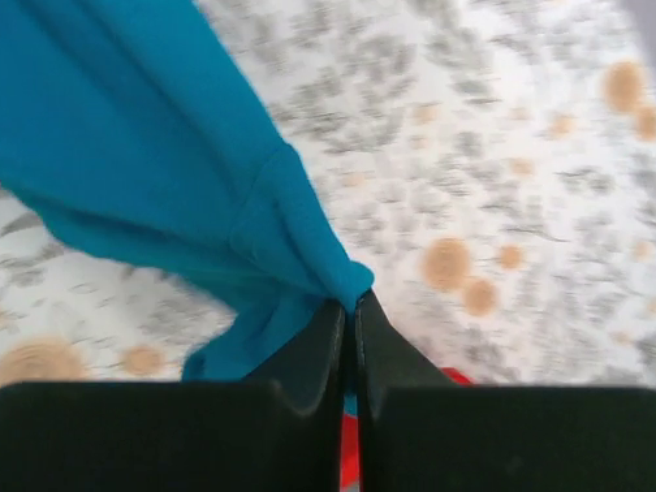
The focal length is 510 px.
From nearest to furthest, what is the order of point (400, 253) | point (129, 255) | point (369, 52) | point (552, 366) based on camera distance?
point (129, 255)
point (369, 52)
point (400, 253)
point (552, 366)

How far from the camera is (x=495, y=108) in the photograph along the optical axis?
0.354 metres

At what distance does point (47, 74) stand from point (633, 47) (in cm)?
40.2

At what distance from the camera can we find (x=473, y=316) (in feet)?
1.252

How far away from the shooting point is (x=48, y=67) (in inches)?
8.53

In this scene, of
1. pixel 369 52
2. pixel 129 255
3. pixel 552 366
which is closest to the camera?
pixel 129 255

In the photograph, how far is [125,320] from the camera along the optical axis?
309 millimetres

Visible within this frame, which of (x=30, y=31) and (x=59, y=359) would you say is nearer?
(x=30, y=31)

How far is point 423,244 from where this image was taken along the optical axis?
358mm

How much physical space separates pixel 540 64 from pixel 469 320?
0.196 meters

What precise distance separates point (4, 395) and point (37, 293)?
0.293 m

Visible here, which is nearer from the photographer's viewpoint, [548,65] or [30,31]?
[30,31]

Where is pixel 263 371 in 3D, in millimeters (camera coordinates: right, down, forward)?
(-10, 21, 85)

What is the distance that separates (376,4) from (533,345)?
0.929 feet

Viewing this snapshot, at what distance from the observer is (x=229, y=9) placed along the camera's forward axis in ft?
0.957

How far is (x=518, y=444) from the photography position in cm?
3.1

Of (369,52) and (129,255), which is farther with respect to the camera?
(369,52)

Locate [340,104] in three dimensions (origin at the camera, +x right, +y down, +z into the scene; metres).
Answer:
(0.008, -0.090, 0.321)

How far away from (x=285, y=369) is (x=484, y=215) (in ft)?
1.018

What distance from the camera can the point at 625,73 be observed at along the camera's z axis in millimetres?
382

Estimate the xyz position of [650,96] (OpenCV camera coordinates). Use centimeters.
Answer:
(26.1, -12.1, 39.3)

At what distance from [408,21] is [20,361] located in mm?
309

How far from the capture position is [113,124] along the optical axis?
0.224 metres
